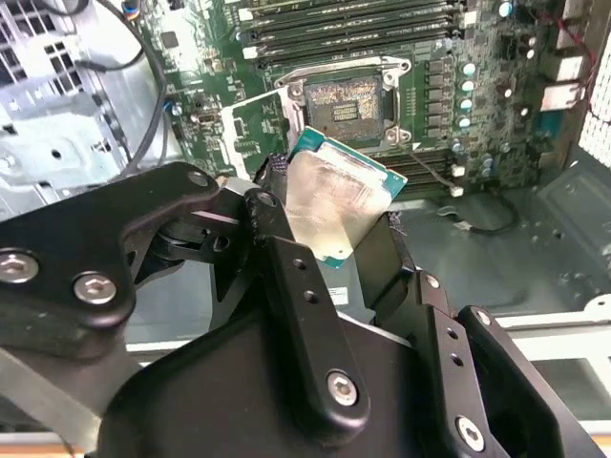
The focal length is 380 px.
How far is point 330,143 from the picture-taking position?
13.7cm

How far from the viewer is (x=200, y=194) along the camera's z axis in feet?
0.33

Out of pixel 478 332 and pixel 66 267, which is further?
pixel 478 332

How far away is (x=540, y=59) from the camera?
0.27 m

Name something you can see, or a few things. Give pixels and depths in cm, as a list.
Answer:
- chip [337,198]: 14.6 cm

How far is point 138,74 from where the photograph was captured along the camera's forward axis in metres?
0.30

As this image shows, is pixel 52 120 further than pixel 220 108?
No

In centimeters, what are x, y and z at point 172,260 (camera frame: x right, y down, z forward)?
(-3.5, 0.9, 10.0)

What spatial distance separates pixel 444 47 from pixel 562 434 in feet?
0.86

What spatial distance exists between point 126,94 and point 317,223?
24.8 centimetres

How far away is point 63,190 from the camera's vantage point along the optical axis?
268 mm

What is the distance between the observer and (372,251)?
0.15 metres

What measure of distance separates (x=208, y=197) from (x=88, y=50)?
0.894ft

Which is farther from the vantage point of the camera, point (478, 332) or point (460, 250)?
point (460, 250)

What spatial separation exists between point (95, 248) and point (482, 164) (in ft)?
1.05

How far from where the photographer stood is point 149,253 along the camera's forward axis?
0.324ft

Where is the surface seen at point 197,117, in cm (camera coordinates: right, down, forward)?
(-8.4, -8.7, 29.9)

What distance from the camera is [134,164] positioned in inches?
10.46
